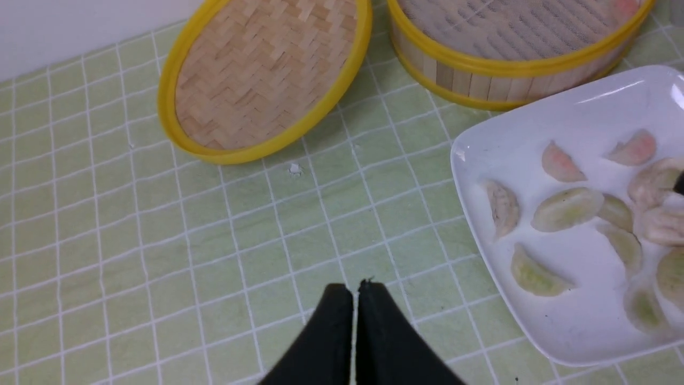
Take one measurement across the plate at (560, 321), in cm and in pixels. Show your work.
Physical size ≈ 23.6 cm
Edges: (557, 94), (642, 353)
Size in pixels = √((642 - 557)² + (353 - 94)²) = 273 px
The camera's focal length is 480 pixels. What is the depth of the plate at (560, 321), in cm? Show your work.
Distance from the camera = focal length × physical size / size in pixels = 480 × 23.6 / 273 = 41.5 cm
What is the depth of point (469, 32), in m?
0.495
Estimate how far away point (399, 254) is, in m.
0.450
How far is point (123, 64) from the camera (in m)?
0.594
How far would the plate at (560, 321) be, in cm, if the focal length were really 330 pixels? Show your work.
Distance from the camera = focal length × physical size / size in pixels = 330 × 23.6 / 273 = 28.5 cm
